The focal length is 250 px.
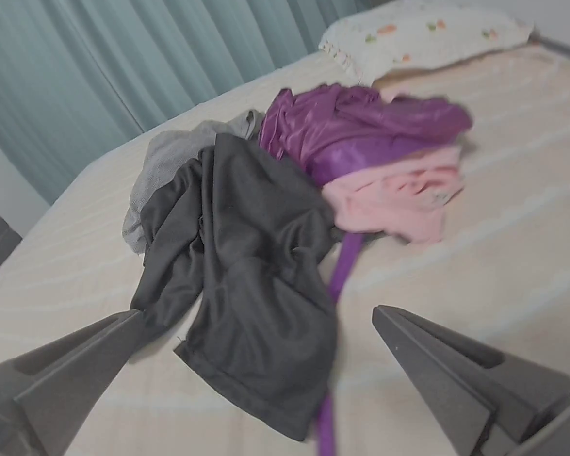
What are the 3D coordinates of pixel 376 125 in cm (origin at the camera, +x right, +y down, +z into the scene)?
(10.4, -10.9, 25.7)

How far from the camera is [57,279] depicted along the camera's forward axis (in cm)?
42.7

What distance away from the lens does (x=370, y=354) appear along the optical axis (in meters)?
0.183

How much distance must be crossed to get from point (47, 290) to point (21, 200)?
7.807ft

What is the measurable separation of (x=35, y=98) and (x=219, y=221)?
2223mm

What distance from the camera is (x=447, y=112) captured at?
21.6 centimetres

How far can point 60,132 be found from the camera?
140.7 centimetres

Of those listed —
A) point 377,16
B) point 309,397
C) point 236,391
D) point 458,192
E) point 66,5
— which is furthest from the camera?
point 66,5

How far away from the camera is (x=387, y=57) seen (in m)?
0.434

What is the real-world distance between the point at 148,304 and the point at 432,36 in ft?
2.283

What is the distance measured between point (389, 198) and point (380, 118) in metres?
0.095

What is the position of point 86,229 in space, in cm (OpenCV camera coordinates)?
(-53.0, 2.2, 55.3)

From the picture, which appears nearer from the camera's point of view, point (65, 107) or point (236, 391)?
point (236, 391)

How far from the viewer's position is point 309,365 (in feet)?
0.586

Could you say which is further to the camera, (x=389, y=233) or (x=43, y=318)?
(x=43, y=318)

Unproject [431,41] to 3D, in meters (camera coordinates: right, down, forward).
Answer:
(0.324, -0.370, 0.402)

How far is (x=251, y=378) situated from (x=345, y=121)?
27.0cm

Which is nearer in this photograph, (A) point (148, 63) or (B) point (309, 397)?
(B) point (309, 397)

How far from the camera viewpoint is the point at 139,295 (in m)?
0.274

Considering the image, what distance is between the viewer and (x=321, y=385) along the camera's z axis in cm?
16.6

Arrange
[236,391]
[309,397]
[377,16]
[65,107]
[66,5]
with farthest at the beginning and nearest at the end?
[65,107], [66,5], [377,16], [236,391], [309,397]

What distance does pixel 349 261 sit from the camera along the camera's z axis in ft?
0.784

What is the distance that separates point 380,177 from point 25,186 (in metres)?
3.025
